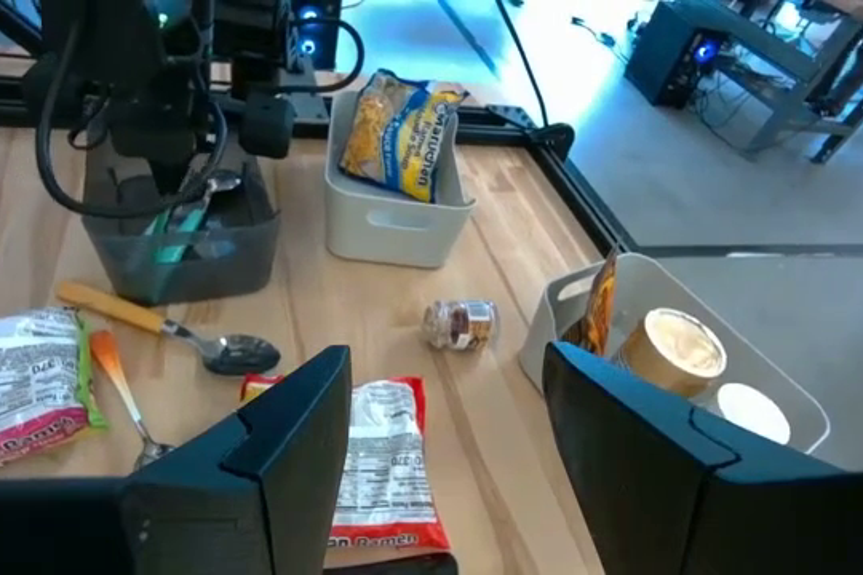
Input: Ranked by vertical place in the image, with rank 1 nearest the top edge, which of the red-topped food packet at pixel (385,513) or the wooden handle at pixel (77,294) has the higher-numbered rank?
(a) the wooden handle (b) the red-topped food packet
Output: (b)
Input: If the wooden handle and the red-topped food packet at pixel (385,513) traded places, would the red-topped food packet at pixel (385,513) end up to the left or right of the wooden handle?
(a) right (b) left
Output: (b)
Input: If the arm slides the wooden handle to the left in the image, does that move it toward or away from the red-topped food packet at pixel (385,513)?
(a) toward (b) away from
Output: (b)
